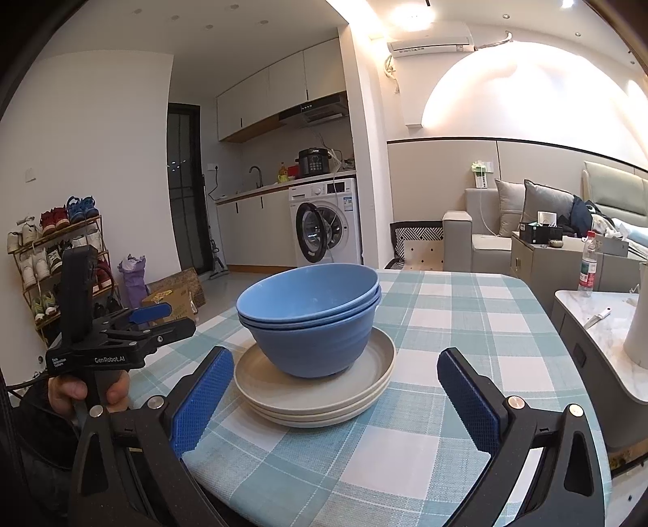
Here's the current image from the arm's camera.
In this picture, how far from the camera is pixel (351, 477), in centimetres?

16.4

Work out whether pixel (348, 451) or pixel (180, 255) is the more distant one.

pixel (180, 255)

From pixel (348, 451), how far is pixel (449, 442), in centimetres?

9.9

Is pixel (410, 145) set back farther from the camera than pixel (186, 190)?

no

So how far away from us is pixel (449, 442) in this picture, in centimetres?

18.3

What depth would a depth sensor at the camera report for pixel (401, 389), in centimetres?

27.0

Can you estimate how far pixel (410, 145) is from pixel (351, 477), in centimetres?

238.5

